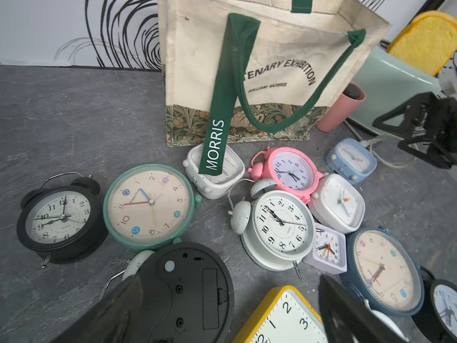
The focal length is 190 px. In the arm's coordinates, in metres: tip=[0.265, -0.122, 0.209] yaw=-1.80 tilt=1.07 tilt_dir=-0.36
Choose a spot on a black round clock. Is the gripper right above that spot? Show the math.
Black round clock: pixel (192, 291)
Where the gripper would land: (198, 298)
Error right in the image ≈ -0.008 m
Error up in the image ≈ 0.007 m
Image right, in the arm's axes = (cos(yaw), sin(yaw)) = (cos(-1.80), sin(-1.80)) = (-0.227, -0.974)
Image up, in the arm's axes = (-sin(yaw), cos(yaw)) = (0.974, -0.227)
Move = error right × image right + error up × image up = -0.008 × (-0.227, -0.974) + 0.007 × (0.974, -0.227) = (0.009, 0.006) m
Goal = tip + move = (0.265, -0.122) + (0.009, 0.006) = (0.274, -0.116) m
Distance to move = √(0.009² + 0.006²) = 0.011 m
Lined up (within 0.02 m)? 0.011 < 0.02, so yes
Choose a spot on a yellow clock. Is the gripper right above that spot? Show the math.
Yellow clock: pixel (284, 321)
Where the gripper would land: (198, 298)
Error right in the image ≈ 0.114 m
Error up in the image ≈ -0.022 m
Image right, in the arm's axes = (cos(yaw), sin(yaw)) = (cos(-1.80), sin(-1.80)) = (-0.227, -0.974)
Image up, in the arm's axes = (-sin(yaw), cos(yaw)) = (0.974, -0.227)
Move = error right × image right + error up × image up = 0.114 × (-0.227, -0.974) + (-0.022) × (0.974, -0.227) = (-0.047, -0.106) m
Goal = tip + move = (0.265, -0.122) + (-0.047, -0.106) = (0.218, -0.228) m
Distance to move = √((-0.047)² + (-0.106)²) = 0.116 m
Lined up (within 0.02 m)? 0.116 ≥ 0.02, so no
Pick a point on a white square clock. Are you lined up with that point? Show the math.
White square clock: pixel (234, 169)
Where the gripper would land: (198, 298)
Error right in the image ≈ 0.051 m
Error up in the image ≈ 0.188 m
Image right, in the arm's axes = (cos(yaw), sin(yaw)) = (cos(-1.80), sin(-1.80)) = (-0.227, -0.974)
Image up, in the arm's axes = (-sin(yaw), cos(yaw)) = (0.974, -0.227)
Move = error right × image right + error up × image up = 0.051 × (-0.227, -0.974) + 0.188 × (0.974, -0.227) = (0.172, -0.092) m
Goal = tip + move = (0.265, -0.122) + (0.172, -0.092) = (0.437, -0.214) m
Distance to move = √(0.172² + (-0.092)²) = 0.195 m
Lined up (within 0.02 m)? 0.195 ≥ 0.02, so no
